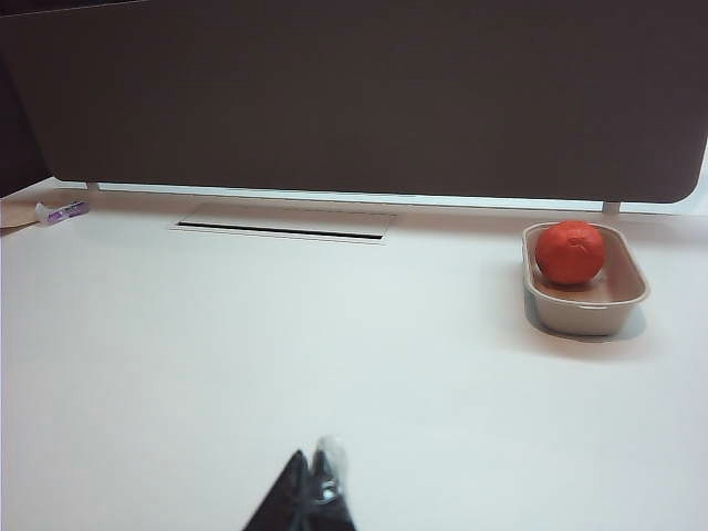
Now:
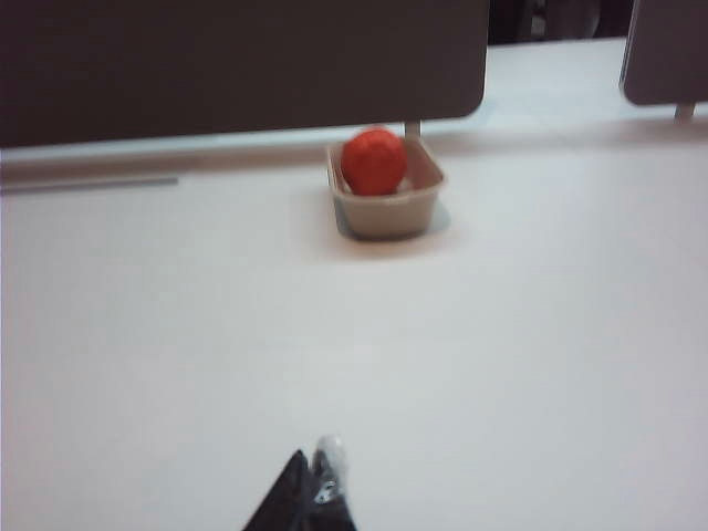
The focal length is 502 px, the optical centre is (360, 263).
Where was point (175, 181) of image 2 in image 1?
[378, 236]
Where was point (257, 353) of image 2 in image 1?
[446, 433]
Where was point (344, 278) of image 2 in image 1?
[529, 372]
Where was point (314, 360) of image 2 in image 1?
[497, 454]
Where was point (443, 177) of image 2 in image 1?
[645, 287]
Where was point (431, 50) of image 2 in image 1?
[646, 136]
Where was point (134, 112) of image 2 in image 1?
[352, 170]
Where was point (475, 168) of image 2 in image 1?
[679, 265]
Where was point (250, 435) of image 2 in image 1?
[439, 514]
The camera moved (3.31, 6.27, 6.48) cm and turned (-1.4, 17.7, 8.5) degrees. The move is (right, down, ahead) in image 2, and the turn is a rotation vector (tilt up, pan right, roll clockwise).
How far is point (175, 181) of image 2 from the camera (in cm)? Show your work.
In image 1: (378, 236)
Lens distortion: small
Without the rotation = (378, 236) rotated by (1.4, -17.7, -8.5) degrees = (214, 232)
Shift in y = 232 - 181 = 51 px
Pixels from centre = 232 - 263 = -31 px
Depth = (focal length * move down - pixels from centre * move ahead) / shift = (502 * 6.27 - (-31) * 6.48) / 51 = (3147.54 - (-200.88)) / 51 = 3348.42 / 51 = 65.7 cm
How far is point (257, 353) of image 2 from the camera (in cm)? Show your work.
In image 1: (446, 433)
Lens distortion: small
Without the rotation = (446, 433) rotated by (1.4, -17.7, -8.5) degrees = (313, 415)
Shift in y = 415 - 353 = 62 px
Pixels from centre = 415 - 263 = 152 px
Depth = (focal length * move down - pixels from centre * move ahead) / shift = (502 * 6.27 - 152 * 6.48) / 62 = (3147.54 - 984.96) / 62 = 2162.58 / 62 = 34.9 cm
